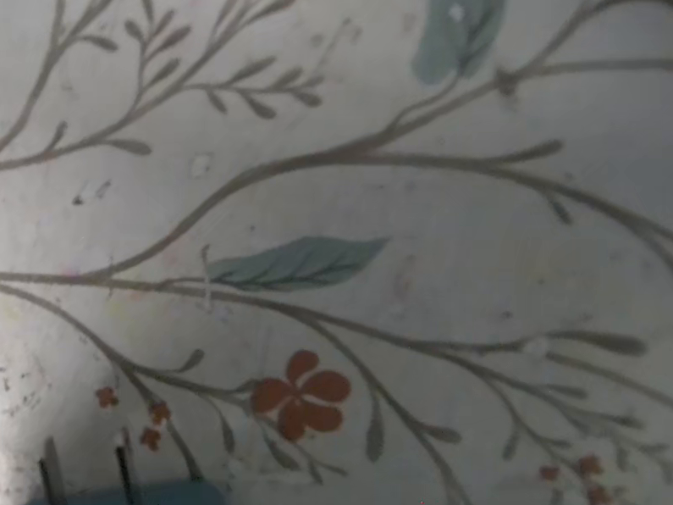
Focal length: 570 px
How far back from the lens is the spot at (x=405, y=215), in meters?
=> 0.104 meters.
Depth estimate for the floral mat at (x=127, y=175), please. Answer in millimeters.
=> 92 millimeters.
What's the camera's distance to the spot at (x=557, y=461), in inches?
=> 4.6 inches.
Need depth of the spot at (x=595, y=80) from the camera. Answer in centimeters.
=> 10.8 centimeters.
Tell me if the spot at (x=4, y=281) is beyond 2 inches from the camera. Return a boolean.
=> True
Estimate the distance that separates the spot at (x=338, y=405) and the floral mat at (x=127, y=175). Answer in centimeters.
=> 5.3 centimeters.
